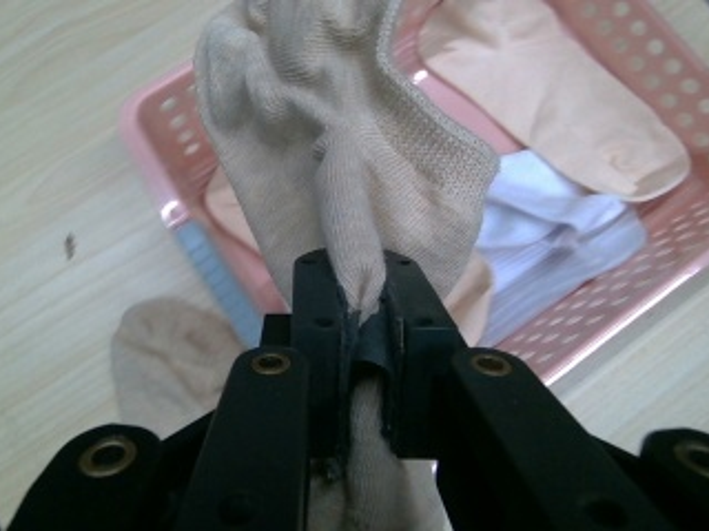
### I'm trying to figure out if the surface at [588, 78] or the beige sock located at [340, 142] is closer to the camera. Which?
The beige sock located at [340, 142].

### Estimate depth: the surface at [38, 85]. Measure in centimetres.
29.3 cm.

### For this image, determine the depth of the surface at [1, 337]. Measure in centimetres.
26.4 cm.

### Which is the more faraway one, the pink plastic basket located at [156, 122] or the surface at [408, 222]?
The pink plastic basket located at [156, 122].

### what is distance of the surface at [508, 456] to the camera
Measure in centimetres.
5.7 cm.

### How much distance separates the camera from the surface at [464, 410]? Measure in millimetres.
70 mm.

